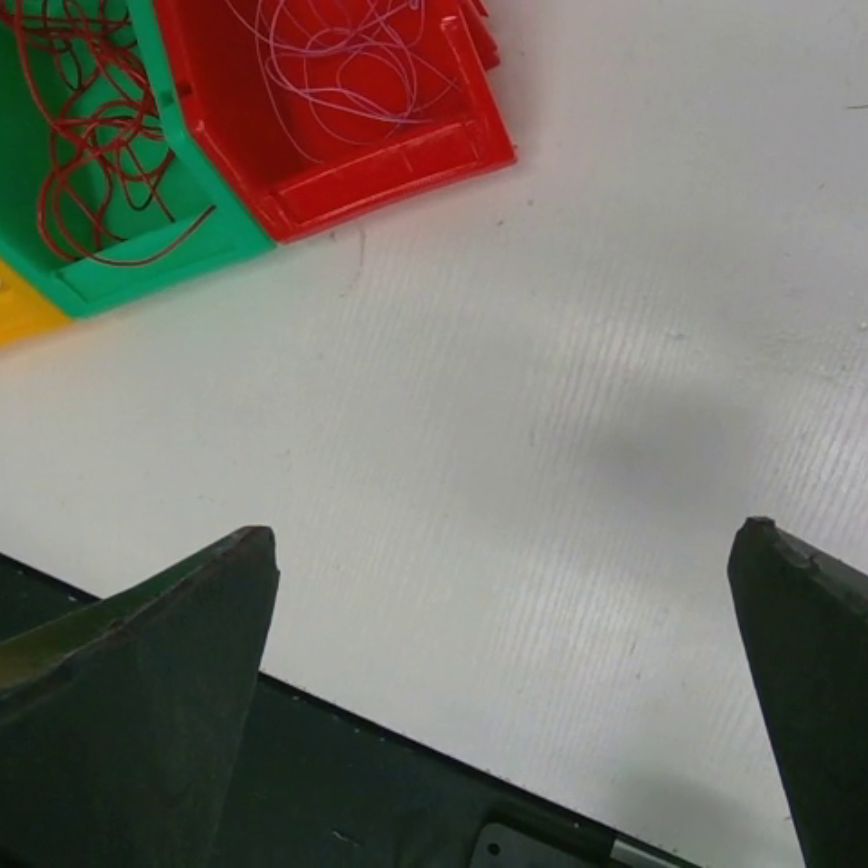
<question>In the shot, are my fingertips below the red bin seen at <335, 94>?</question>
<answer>yes</answer>
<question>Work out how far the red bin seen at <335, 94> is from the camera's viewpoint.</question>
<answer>36.9 centimetres</answer>
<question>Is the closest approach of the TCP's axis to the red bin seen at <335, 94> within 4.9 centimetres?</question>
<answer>no</answer>
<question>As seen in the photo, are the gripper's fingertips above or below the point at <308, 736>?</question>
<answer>above</answer>
